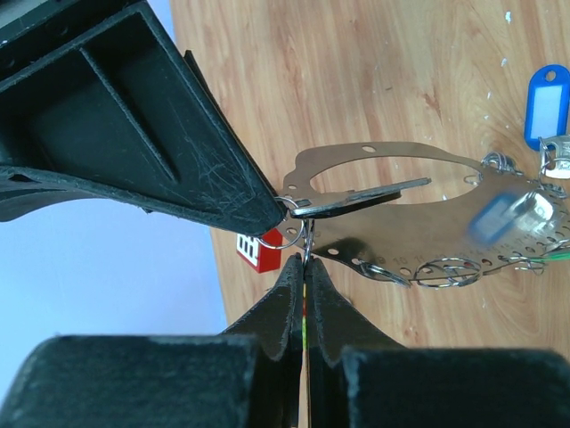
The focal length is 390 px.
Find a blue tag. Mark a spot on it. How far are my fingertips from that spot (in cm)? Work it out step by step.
Where the fingertips would meet: at (306, 262), depth ≈ 14.9 cm
Blue tag: at (550, 84), depth ≈ 21.4 cm
Ahead = object depth - fingertip depth = 21.4 - 14.9 = 6.5 cm
Right of the fingertips ≈ 13.7 cm
Down from the fingertips ≈ -9.2 cm
Straight-line distance = √(ahead² + right² + down²) = √(6.5² + 13.7² + (-9.2)²) = 17.7 cm
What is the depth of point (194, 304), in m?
0.669
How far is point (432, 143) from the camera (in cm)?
29.3
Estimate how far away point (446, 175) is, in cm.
28.7
